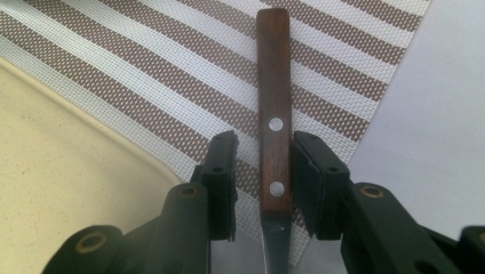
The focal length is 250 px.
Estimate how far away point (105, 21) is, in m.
0.133
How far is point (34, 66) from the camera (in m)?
0.127
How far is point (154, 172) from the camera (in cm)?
10.3
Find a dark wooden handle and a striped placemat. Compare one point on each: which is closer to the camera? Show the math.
Dark wooden handle: at (273, 17), depth ≈ 10.0 cm
Striped placemat: at (149, 59), depth ≈ 12.5 cm
Compare the depths: 10.0 < 12.5
Closer to the camera: dark wooden handle
